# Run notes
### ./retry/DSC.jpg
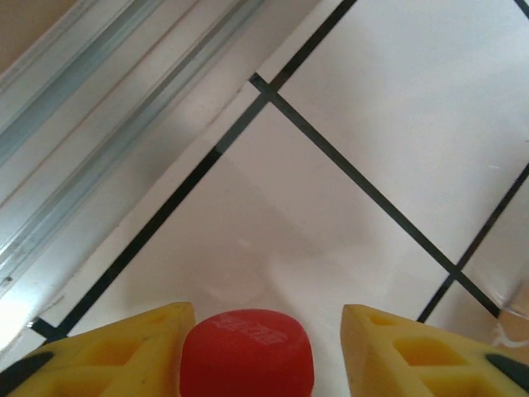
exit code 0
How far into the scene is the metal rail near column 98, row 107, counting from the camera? About 99 millimetres.
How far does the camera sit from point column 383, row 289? About 121 millimetres.
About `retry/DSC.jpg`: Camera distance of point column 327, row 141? About 115 millimetres.
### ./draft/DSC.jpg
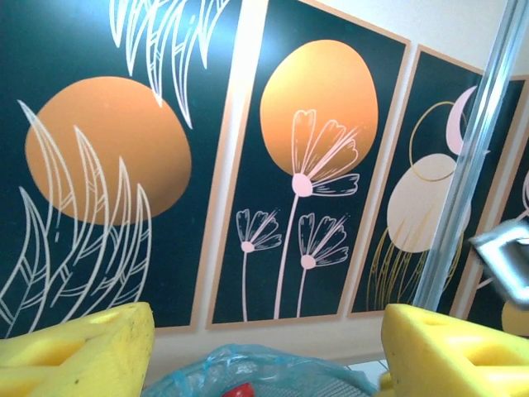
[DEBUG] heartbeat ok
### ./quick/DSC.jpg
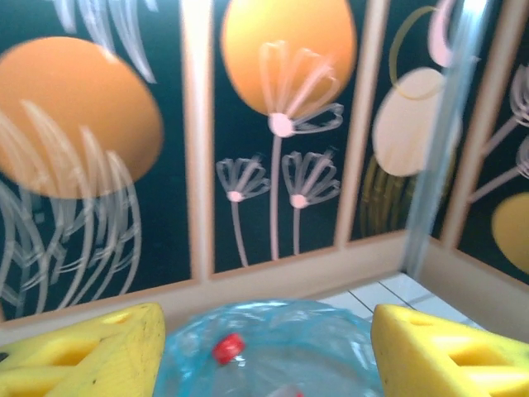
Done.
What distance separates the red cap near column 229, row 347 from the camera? About 309 millimetres.
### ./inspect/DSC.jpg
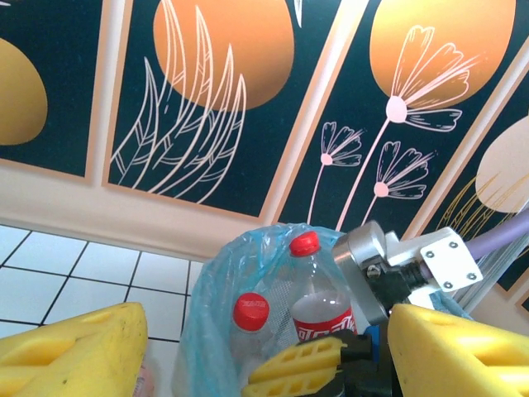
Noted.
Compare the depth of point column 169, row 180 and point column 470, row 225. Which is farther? Point column 470, row 225.
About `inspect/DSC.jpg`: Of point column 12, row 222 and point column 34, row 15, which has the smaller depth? Point column 34, row 15.
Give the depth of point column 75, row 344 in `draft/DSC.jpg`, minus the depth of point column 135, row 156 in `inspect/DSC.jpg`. -537 millimetres.
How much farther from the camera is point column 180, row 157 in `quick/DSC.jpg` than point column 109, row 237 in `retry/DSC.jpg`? 453 millimetres.
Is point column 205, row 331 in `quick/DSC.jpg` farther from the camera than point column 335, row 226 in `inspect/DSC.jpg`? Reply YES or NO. NO.
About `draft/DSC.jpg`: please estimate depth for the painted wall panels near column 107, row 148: About 492 millimetres.
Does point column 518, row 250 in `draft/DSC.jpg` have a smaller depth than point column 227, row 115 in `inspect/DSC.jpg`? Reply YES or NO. YES.
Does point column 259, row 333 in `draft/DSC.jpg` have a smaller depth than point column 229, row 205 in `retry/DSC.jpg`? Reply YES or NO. NO.
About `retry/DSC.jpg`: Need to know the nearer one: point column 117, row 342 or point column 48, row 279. Point column 117, row 342.
